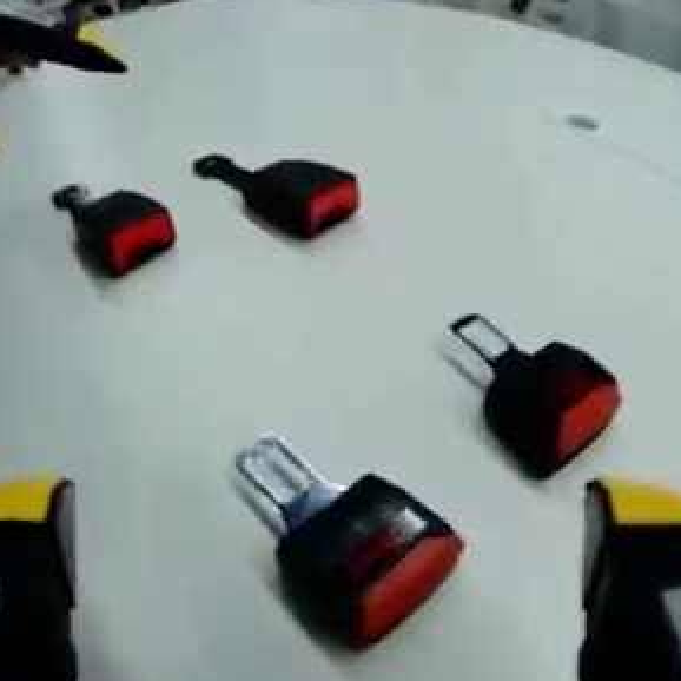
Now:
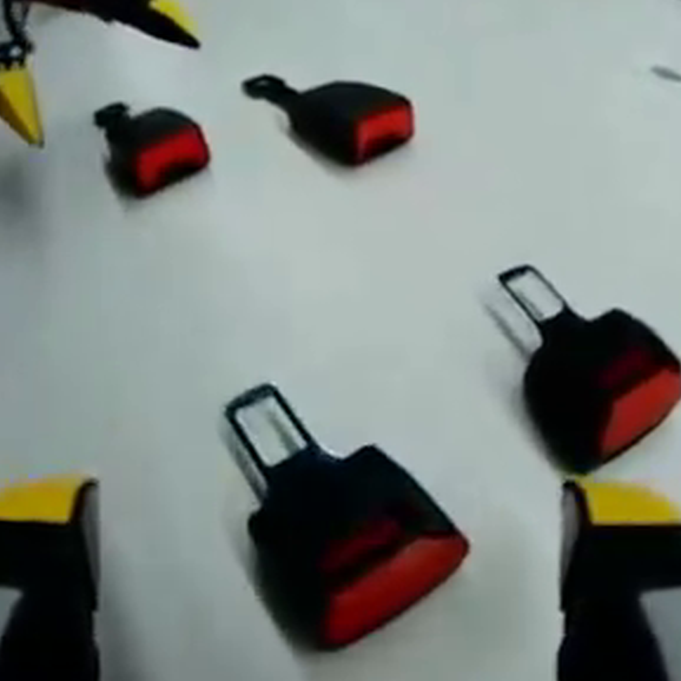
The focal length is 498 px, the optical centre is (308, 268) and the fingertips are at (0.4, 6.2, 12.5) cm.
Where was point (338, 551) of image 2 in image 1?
[361, 558]
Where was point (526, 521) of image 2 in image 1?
[504, 522]
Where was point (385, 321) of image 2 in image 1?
[356, 373]
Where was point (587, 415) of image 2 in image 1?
[543, 429]
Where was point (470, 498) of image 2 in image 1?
[453, 509]
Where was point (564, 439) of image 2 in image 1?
[525, 450]
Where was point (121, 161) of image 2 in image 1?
[89, 243]
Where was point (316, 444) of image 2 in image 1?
[320, 480]
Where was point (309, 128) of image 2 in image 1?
[263, 205]
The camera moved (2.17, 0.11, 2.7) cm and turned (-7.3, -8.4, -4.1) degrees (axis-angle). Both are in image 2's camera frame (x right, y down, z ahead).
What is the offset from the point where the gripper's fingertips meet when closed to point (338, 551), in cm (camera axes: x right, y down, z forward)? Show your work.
Same point in image 1: (361, 558)
Lens distortion: large, but it has little effect on this depth
Corrected for the turn = (361, 558) rotated by (7.3, 8.4, 4.1) degrees = (413, 489)
Disparity in x = 413 - 338 = 75 px
Pixels from centre = 413 - 308 = 105 px
Depth = (focal length * move right - pixels from centre * move ahead) / disparity = (498 * 2.17 - 105 * 2.7) / 75 = (1080.66 - 283.5) / 75 = 797.16 / 75 = 10.6 cm
Right of the camera ~ 0.7 cm
Down from the camera ~ 6.8 cm
Offset = (right, down, depth) - fingertips = (0.7, 6.8, 10.6) - (0.4, 6.2, 12.5) = (0.3, 0.6, -1.9) cm
Between the fingers? yes
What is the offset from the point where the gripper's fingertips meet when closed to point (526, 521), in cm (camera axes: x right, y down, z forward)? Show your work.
Same point in image 1: (504, 522)
Lens distortion: too large to triangulate
Depth ~ 13.2 cm
Right of the camera ~ 6.9 cm
Down from the camera ~ 8.0 cm
Offset = (right, down, depth) - fingertips = (6.9, 8.0, 13.2) - (0.4, 6.2, 12.5) = (6.5, 1.8, 0.7) cm
Between the fingers? no
